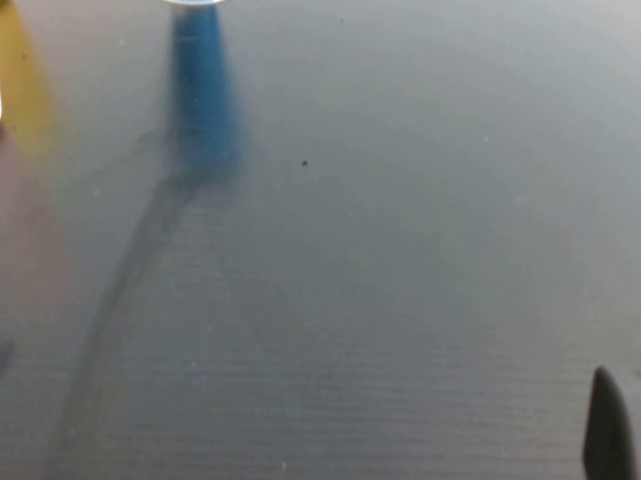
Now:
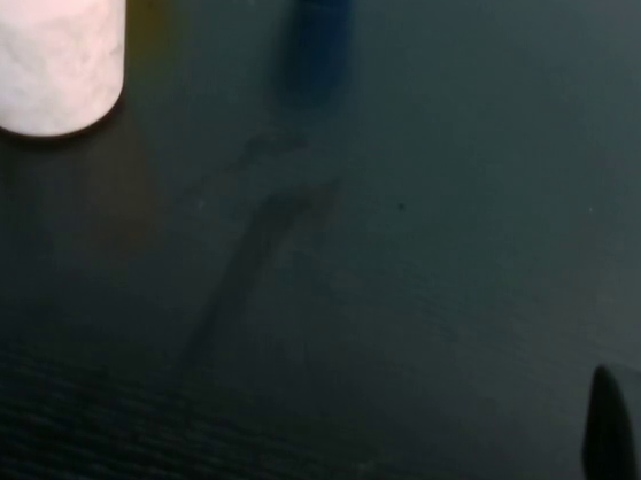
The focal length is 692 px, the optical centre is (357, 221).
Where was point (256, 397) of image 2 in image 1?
[185, 338]
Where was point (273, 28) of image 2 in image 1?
[149, 57]
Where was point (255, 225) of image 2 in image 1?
[157, 199]
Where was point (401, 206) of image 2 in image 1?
[305, 163]
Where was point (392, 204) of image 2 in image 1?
[295, 163]
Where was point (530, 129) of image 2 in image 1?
[413, 91]
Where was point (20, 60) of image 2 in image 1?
out of view
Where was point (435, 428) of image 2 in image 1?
[385, 330]
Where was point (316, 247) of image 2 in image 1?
[225, 206]
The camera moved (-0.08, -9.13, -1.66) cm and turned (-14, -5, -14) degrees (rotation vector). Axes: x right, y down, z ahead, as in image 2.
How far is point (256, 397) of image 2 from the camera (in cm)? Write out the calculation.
In image 1: (185, 338)
Lens distortion: small
Without the rotation = (185, 338) rotated by (14, 5, 14) degrees = (246, 132)
Disparity in y = 132 - 397 = -265 px
Pixels from centre = 132 - 221 = -89 px
Depth = (focal length * move down - pixels from centre * move ahead) / disparity = (692 * (-9.13) - (-89) * (-1.66)) / (-265) = (-6317.96 - 147.74) / (-265) = -6465.7 / (-265) = 24.4 cm
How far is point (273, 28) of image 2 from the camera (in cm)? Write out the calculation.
In image 1: (149, 57)
Lens distortion: small
Without the rotation = (149, 57) rotated by (14, 5, 14) degrees = (266, -173)
Disparity in y = -173 - 28 = -201 px
Pixels from centre = -173 - 221 = -394 px
Depth = (focal length * move down - pixels from centre * move ahead) / disparity = (692 * (-9.13) - (-394) * (-1.66)) / (-201) = (-6317.96 - 654.04) / (-201) = -6972 / (-201) = 34.7 cm
